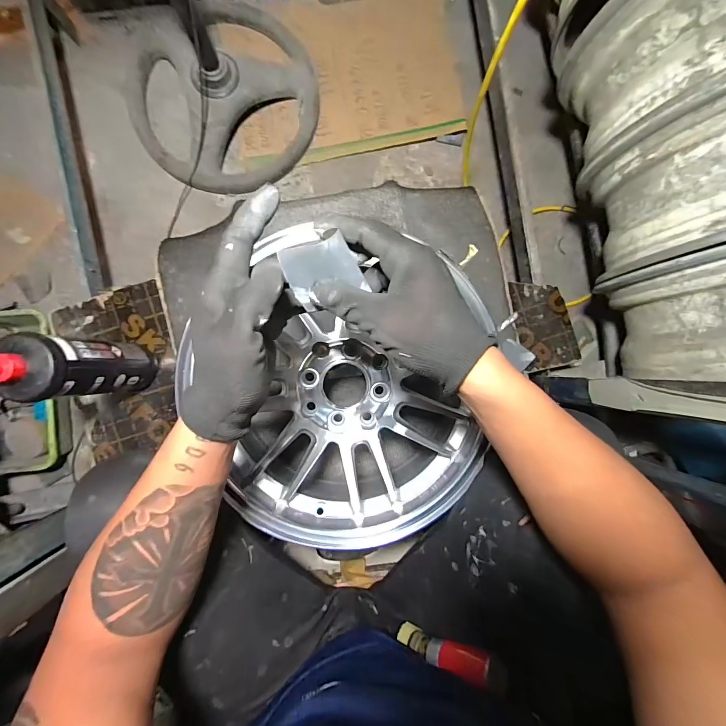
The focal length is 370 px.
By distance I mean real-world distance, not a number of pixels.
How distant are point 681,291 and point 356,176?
68.1 centimetres

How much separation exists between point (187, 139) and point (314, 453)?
74.4 cm

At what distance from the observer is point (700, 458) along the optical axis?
67.5 cm

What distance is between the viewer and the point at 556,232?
880 mm

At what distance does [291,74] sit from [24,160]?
24.80 inches

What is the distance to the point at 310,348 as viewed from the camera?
0.479m

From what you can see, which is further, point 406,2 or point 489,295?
point 406,2

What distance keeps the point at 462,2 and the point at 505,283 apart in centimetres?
74.7

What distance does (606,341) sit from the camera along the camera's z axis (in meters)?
0.745

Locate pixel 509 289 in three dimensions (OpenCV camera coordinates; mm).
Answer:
(267, -135, 669)

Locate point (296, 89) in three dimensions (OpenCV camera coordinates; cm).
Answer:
(-14.9, -61.5, 82.4)

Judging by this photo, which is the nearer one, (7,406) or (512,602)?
(512,602)

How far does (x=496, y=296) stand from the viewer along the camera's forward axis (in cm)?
66.4

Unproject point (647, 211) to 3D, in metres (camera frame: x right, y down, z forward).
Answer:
(0.402, -0.214, 0.518)

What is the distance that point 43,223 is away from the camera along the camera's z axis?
32.13 inches

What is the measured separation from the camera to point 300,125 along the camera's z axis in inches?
32.13

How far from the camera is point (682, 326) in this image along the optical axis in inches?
19.74

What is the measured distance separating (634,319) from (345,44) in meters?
0.877

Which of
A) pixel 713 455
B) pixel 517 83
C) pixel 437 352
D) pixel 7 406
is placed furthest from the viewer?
pixel 517 83

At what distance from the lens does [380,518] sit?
1.636 feet

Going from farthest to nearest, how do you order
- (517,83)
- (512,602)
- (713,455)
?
(517,83), (713,455), (512,602)

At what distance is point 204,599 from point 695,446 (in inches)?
32.98

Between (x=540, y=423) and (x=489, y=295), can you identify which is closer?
(x=540, y=423)
